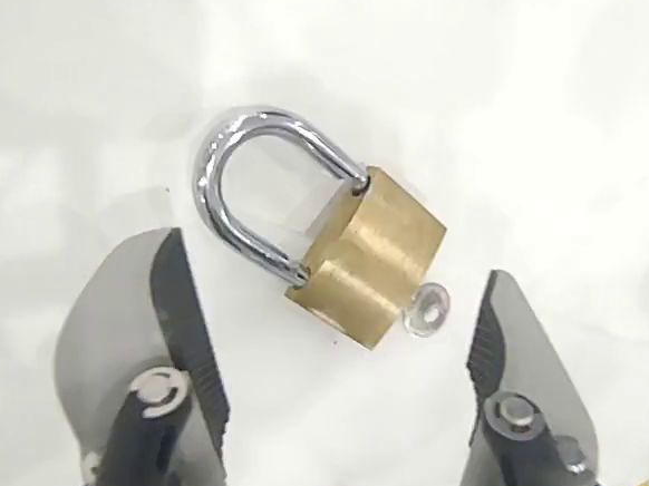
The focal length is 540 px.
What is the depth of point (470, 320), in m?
0.208
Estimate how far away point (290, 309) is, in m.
0.169
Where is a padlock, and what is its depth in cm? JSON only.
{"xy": [371, 253], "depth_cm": 14.9}
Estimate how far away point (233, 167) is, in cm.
14.1
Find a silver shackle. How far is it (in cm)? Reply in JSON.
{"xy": [248, 123], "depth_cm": 13.4}
